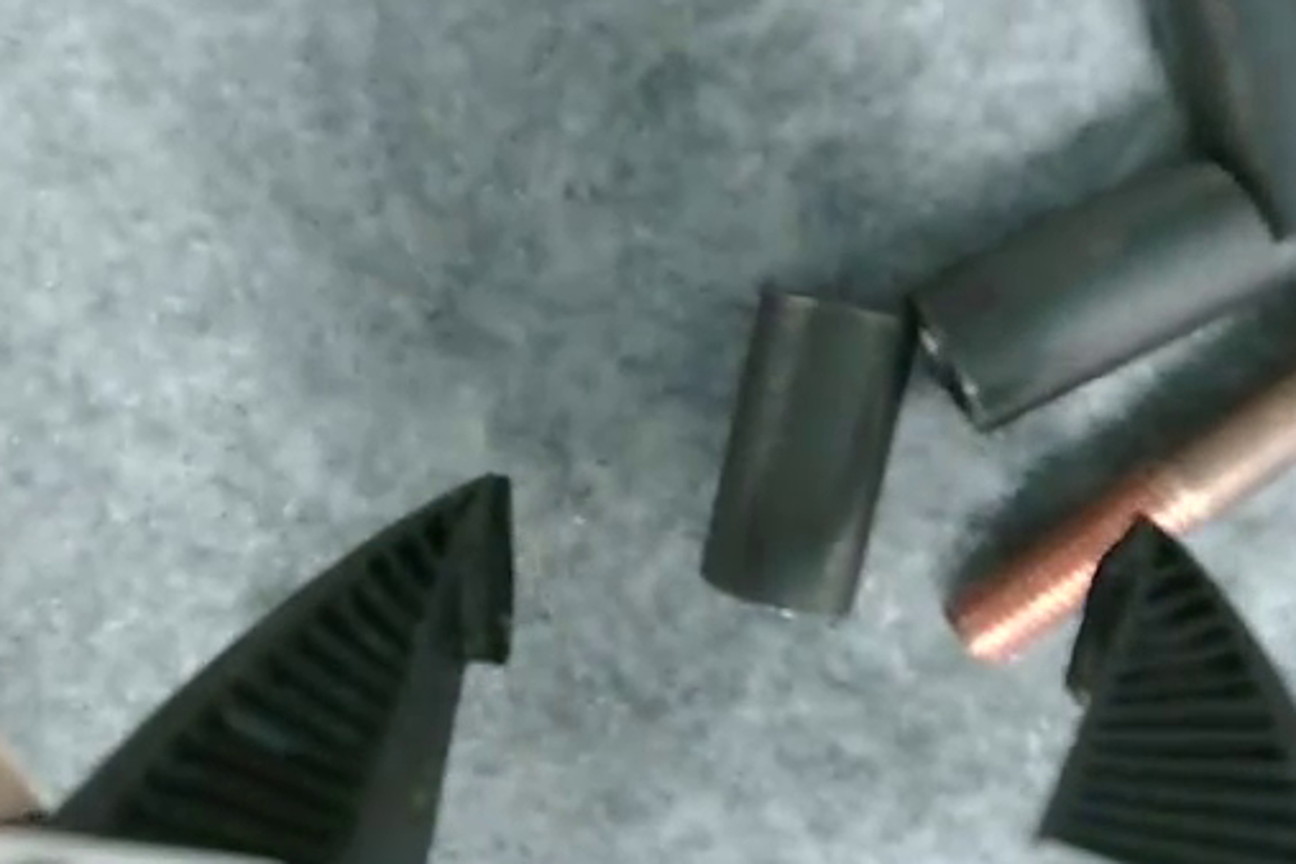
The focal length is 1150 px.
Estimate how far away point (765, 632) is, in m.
0.137
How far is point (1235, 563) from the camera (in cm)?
13.0
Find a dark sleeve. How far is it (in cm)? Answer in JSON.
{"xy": [803, 443], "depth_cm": 12.2}
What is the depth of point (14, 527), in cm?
14.9
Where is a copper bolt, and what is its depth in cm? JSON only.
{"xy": [1182, 492], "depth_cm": 12.4}
